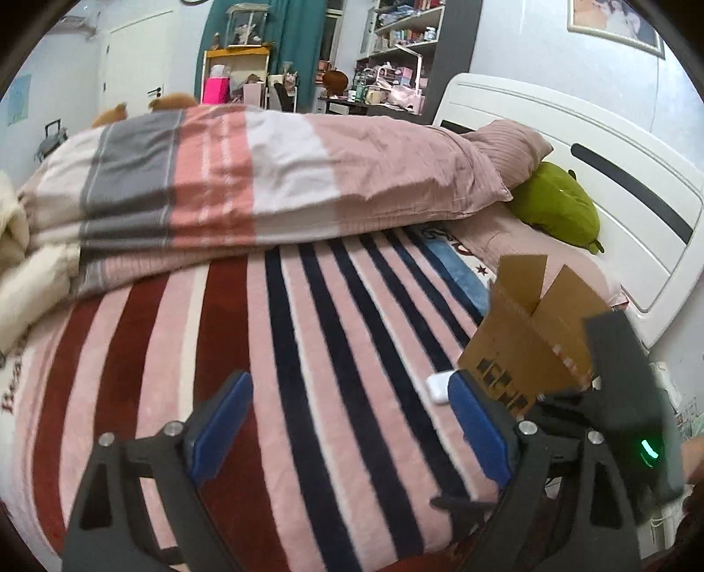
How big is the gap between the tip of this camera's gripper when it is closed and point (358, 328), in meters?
0.270

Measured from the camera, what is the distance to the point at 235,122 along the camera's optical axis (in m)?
0.476

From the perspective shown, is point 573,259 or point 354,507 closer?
point 354,507

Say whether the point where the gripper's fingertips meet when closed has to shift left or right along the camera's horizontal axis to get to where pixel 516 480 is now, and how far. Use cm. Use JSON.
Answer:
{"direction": "right", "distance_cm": 4.3}

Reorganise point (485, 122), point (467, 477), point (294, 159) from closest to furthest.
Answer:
1. point (467, 477)
2. point (294, 159)
3. point (485, 122)

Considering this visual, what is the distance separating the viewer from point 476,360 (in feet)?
1.106

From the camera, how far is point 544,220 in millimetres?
620

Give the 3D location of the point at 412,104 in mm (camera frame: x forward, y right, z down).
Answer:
(1289, 368, -1161)

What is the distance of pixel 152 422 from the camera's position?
22.3cm

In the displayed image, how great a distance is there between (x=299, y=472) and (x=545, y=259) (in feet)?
1.410

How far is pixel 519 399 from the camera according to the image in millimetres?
259

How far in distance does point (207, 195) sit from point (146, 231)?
130mm

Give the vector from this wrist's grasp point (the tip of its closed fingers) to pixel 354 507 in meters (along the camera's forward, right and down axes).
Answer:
(0.080, 0.004, 0.174)

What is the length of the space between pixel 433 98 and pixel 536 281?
142.6 cm

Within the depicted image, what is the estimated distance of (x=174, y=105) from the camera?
0.420 meters

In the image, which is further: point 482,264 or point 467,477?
point 482,264

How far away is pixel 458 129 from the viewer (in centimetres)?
112.0

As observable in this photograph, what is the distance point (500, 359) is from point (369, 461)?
0.647ft

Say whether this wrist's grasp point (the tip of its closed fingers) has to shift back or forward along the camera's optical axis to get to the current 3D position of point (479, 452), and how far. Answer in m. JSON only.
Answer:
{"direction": "back", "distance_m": 0.057}

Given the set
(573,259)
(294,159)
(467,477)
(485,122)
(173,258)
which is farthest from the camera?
(485,122)

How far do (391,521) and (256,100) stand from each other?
270.0 cm

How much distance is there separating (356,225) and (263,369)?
34.6 centimetres

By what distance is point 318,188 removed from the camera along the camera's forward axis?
0.483 metres

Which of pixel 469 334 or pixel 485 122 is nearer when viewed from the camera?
pixel 469 334

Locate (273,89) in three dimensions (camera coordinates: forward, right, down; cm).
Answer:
(143.4, -55.4, -147.2)

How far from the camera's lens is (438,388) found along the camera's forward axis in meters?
0.320

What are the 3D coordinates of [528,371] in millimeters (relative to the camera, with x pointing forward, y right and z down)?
(245, 196, 81)
